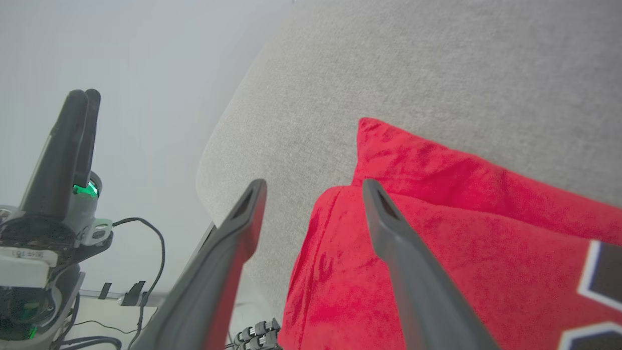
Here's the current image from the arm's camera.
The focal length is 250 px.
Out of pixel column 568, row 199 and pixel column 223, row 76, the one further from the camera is pixel column 223, row 76.
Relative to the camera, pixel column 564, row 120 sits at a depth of 13.1 centimetres.
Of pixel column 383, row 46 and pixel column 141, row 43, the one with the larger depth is pixel column 141, row 43.
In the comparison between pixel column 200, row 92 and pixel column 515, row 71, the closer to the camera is pixel column 515, row 71.
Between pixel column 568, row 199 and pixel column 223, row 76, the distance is 71.6 centimetres.
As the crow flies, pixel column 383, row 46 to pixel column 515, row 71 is 13.0 centimetres.
